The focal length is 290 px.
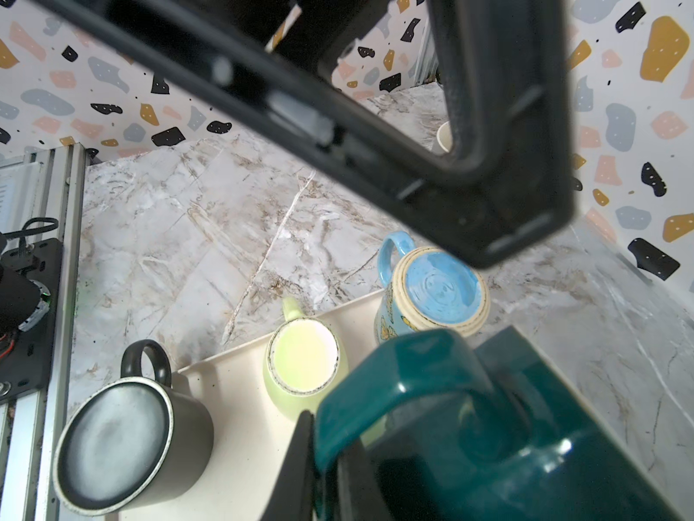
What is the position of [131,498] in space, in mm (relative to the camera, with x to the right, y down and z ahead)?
(-141, 145, 182)

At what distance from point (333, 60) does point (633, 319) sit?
0.482 m

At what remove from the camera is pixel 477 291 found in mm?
257

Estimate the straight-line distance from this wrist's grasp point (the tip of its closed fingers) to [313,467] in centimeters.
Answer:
2.1

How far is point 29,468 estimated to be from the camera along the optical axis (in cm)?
25.9

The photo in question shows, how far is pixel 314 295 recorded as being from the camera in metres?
0.373

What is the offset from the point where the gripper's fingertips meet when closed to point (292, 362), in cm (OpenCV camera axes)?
(-3.5, 2.5, 13.2)

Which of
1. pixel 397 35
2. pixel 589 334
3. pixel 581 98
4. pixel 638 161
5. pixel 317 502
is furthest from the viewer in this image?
pixel 397 35

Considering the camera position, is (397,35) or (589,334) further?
(397,35)

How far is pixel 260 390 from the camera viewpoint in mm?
308

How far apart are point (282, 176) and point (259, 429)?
1.140ft

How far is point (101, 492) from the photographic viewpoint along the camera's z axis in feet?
0.598

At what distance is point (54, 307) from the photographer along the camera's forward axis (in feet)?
1.088

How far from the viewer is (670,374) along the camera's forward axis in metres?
0.359

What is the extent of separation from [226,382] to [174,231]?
22.7 cm

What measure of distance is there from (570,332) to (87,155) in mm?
800

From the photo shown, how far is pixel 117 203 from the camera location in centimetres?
42.9

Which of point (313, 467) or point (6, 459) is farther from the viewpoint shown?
point (6, 459)

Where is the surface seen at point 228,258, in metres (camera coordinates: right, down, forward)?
(-0.166, -0.002, 0.393)

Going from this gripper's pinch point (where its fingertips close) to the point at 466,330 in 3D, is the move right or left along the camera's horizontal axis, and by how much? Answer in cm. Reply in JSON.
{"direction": "right", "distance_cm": 10.3}

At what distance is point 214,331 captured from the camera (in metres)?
0.339

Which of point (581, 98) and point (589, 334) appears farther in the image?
point (581, 98)

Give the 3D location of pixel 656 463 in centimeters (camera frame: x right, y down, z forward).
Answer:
(29.8, 18.5, 31.1)

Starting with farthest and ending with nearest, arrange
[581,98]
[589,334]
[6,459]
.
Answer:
[581,98], [589,334], [6,459]

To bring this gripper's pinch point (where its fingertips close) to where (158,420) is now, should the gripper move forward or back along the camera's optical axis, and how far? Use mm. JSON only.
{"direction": "forward", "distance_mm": 111}

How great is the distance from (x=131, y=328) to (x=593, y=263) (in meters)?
0.610

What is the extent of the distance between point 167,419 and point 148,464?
0.087 ft
